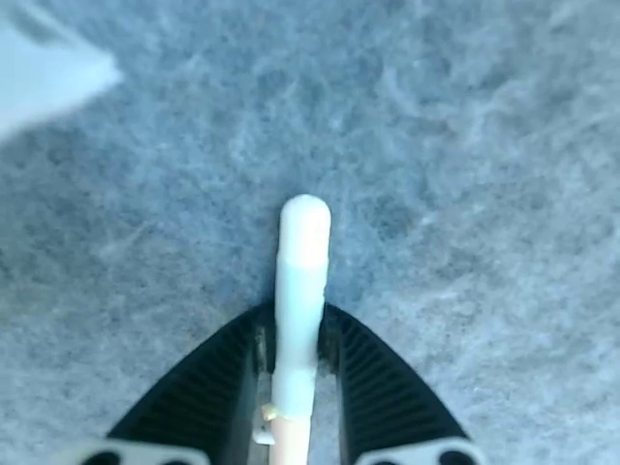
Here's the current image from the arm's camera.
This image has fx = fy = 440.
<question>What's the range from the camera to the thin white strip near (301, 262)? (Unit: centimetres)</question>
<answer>About 10.0 cm.</answer>
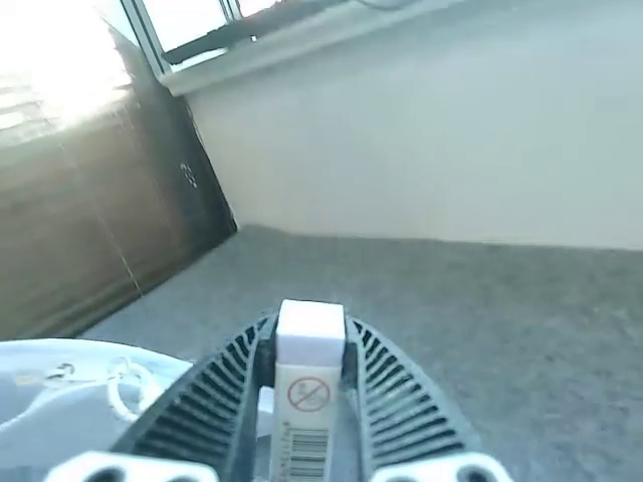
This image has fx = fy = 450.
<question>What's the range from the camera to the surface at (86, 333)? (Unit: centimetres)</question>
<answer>About 60.4 cm.</answer>
